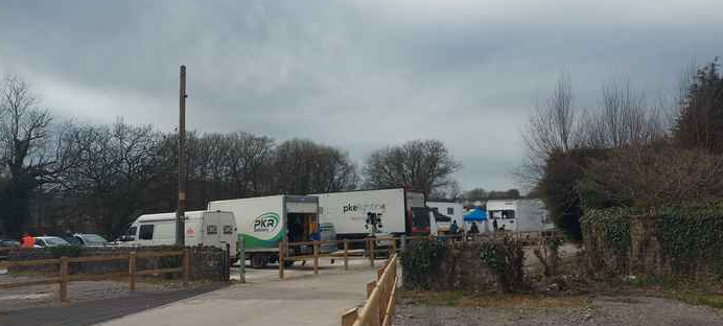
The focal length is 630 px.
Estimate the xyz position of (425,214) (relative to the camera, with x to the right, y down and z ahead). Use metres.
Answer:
(3.31, 2.66, 32.57)

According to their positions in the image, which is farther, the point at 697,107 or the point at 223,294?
the point at 697,107

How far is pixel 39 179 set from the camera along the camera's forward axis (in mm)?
47565

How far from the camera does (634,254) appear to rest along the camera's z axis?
50.6ft

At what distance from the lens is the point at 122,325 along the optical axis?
10.1 m

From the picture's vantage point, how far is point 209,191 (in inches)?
2495

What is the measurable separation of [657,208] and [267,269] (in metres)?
15.5

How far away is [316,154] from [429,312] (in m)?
64.7

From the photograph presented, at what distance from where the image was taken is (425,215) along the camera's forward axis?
32571 millimetres

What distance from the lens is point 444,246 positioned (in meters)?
14.0

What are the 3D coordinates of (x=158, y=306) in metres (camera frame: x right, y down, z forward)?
(-4.01, 2.84, 12.55)

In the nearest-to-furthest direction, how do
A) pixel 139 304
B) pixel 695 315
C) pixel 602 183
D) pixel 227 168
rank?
pixel 695 315
pixel 139 304
pixel 602 183
pixel 227 168

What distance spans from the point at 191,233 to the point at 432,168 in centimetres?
5712

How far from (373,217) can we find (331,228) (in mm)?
2607

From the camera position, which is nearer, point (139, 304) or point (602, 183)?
point (139, 304)

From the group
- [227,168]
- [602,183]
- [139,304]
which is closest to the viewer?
[139,304]

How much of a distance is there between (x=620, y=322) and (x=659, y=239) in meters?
6.30

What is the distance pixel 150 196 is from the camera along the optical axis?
51403mm

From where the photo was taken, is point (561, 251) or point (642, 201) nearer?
point (642, 201)

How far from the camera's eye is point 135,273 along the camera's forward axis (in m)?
15.2

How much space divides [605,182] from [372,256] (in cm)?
871

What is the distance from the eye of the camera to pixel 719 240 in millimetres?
13703

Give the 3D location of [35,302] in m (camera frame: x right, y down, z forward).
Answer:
(-6.99, 2.99, 13.65)
